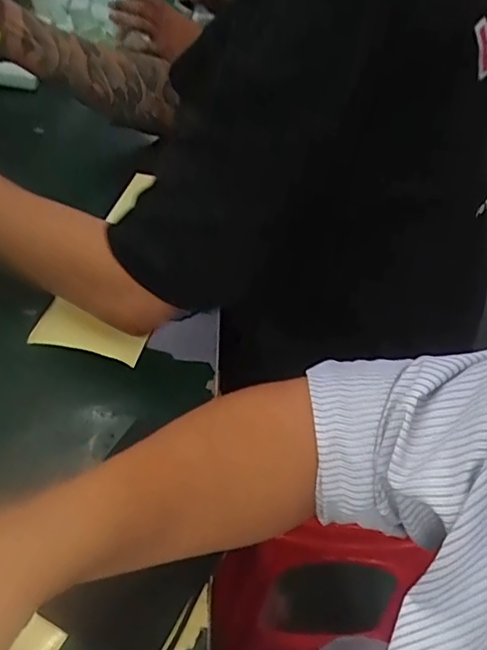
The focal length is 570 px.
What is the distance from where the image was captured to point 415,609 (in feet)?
0.969

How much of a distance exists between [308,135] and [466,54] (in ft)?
0.842

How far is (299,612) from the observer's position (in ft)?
3.608

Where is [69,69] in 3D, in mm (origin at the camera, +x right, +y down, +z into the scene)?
(-206, -302, 674)

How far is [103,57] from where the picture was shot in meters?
0.682

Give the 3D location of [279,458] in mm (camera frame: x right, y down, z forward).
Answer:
(21, 79, 332)

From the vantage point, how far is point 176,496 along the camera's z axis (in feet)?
0.963

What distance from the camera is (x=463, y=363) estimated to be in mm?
312

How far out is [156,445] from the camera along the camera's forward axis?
0.304 meters

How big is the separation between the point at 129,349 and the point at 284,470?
20.9cm

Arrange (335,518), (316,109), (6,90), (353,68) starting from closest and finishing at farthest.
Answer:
(335,518), (353,68), (316,109), (6,90)

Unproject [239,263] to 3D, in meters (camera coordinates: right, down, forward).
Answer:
(-0.006, -0.092, 0.862)

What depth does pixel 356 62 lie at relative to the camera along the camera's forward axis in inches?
18.35

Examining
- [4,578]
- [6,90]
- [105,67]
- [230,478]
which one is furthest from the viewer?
[6,90]

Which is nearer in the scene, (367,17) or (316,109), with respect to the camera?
(367,17)

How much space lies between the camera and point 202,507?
0.994ft

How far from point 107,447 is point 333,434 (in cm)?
18.6

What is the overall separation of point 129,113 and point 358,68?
1.167 ft

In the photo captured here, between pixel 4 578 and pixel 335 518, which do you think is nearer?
pixel 4 578

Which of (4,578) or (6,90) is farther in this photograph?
(6,90)

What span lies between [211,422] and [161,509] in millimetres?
59

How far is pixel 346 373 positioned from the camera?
371 mm

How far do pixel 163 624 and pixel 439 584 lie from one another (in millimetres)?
209
